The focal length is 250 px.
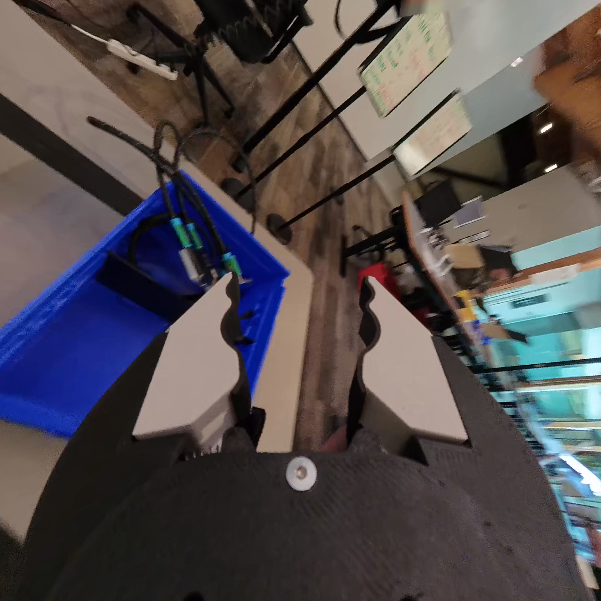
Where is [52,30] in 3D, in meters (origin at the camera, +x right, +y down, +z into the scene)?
(-1.048, -1.143, 1.066)

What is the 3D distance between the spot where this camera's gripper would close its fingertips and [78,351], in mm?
276

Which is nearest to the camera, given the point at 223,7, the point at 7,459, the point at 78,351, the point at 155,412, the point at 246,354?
the point at 155,412

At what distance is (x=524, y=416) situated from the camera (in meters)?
4.692

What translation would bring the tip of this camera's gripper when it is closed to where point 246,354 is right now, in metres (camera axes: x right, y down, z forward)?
(-0.076, 0.090, 0.197)

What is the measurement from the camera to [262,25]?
1392mm

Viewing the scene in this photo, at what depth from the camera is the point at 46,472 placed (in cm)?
23.1

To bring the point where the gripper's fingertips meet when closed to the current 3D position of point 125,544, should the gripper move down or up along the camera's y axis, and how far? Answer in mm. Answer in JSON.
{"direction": "down", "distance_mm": 54}

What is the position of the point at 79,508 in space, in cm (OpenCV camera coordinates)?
(-4.2, 4.0, 4.8)

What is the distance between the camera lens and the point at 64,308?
27.1 cm

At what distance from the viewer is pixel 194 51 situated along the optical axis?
1410mm

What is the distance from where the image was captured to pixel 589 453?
4.483 m

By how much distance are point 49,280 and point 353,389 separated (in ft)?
1.142

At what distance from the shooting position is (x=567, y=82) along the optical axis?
14.802ft

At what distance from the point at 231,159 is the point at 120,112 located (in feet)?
4.901

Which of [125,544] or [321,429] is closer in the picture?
[125,544]

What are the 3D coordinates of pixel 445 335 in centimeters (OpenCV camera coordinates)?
(224.2, 53.4, 389.6)

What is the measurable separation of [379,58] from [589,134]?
5347mm

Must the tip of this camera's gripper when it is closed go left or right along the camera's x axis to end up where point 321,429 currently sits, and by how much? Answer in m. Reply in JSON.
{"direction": "right", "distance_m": 0.132}

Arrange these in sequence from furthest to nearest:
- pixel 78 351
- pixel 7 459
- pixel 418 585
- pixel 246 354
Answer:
pixel 246 354 → pixel 78 351 → pixel 7 459 → pixel 418 585

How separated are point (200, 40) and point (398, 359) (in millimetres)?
1933

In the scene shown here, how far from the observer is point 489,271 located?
9.606 feet

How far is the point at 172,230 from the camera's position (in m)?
0.394

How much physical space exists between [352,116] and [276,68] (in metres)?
1.575

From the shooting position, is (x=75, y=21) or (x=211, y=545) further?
(x=75, y=21)

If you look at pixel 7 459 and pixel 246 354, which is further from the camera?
pixel 246 354
